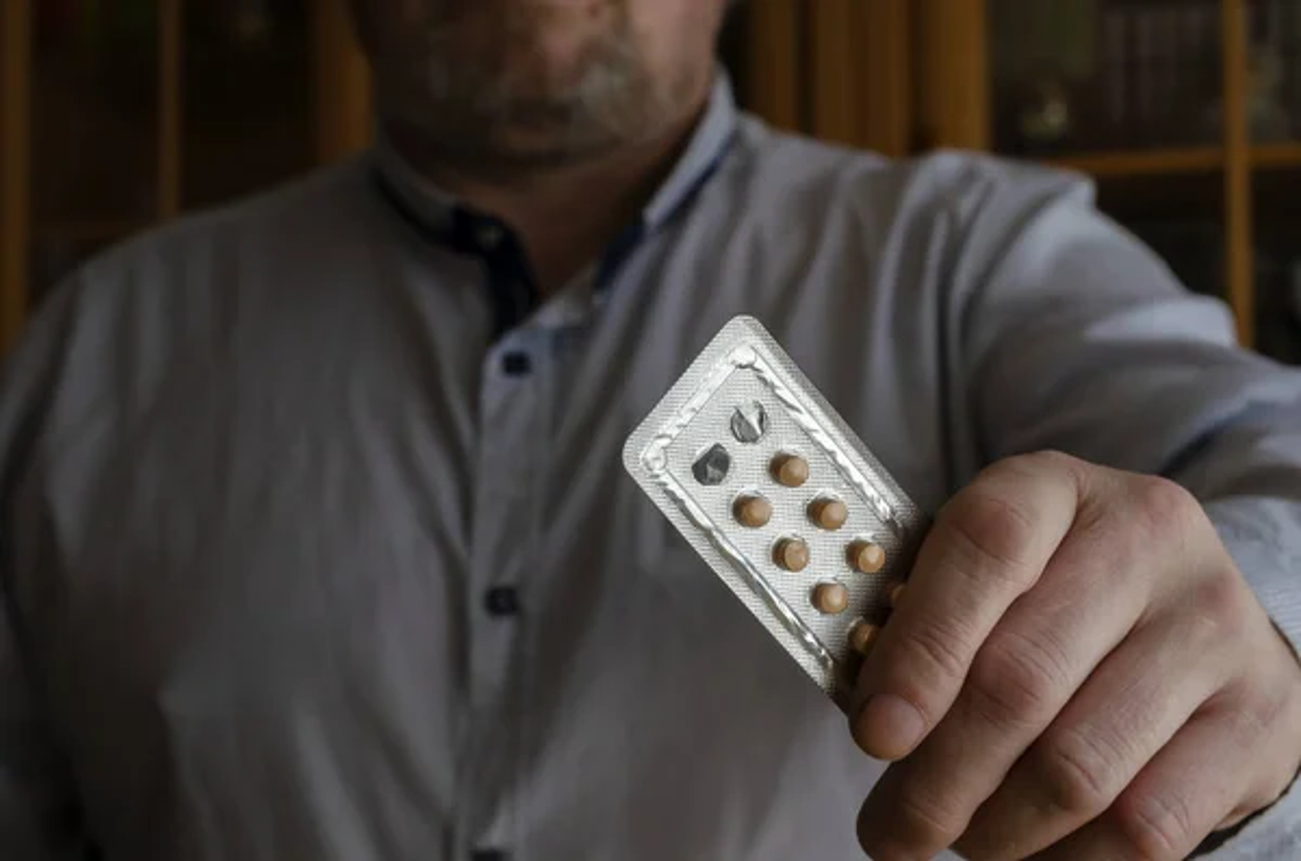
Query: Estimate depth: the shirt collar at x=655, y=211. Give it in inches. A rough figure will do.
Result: 37 inches
